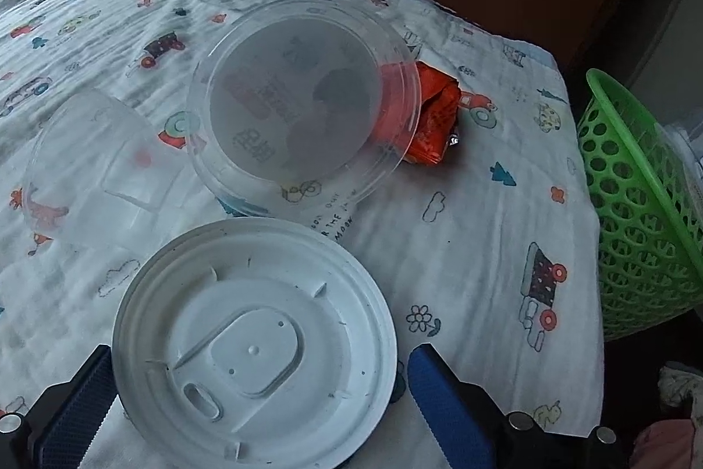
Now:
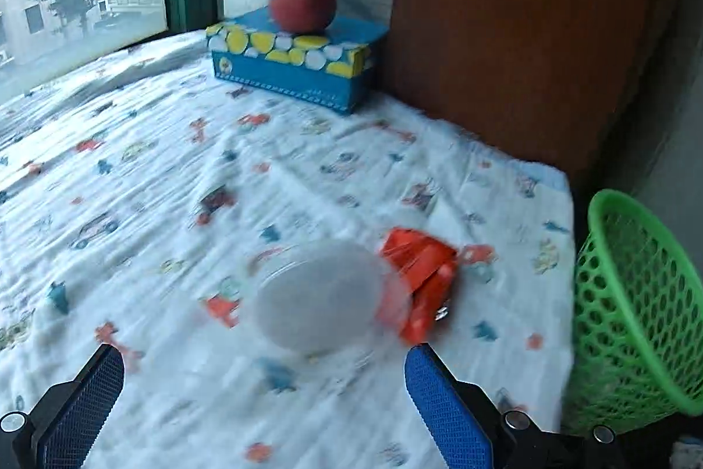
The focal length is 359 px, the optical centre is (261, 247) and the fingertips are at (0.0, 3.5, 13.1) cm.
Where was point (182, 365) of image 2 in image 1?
[116, 216]
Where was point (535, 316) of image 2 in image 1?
[550, 169]
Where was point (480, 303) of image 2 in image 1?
[491, 145]
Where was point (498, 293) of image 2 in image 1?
[506, 139]
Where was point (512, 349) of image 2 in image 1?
[536, 199]
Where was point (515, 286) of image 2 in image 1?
[522, 137]
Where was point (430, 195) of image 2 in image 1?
[412, 46]
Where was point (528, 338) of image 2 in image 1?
[549, 189]
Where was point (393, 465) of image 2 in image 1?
[424, 335]
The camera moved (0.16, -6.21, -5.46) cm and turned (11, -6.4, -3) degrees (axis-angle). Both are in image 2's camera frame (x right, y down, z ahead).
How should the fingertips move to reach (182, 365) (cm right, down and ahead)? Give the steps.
Same point in image 1: (116, 216)
Lens distortion: too large to triangulate
Depth ≈ 21.7 cm
Right of the camera ≈ -5.0 cm
Down from the camera ≈ 7.5 cm
Offset = (right, down, depth) - fingertips = (-5.0, 7.5, 21.7) - (0.0, 3.5, 13.1) = (-5.0, 4.0, 8.6) cm
Between the fingers? no
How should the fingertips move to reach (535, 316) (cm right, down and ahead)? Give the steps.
Same point in image 1: (550, 169)
Lens distortion: too large to triangulate
Depth ≈ 21.6 cm
Right of the camera ≈ 21.3 cm
Down from the camera ≈ 5.3 cm
Offset = (right, down, depth) - fingertips = (21.3, 5.3, 21.6) - (0.0, 3.5, 13.1) = (21.3, 1.8, 8.5) cm
Between the fingers? no
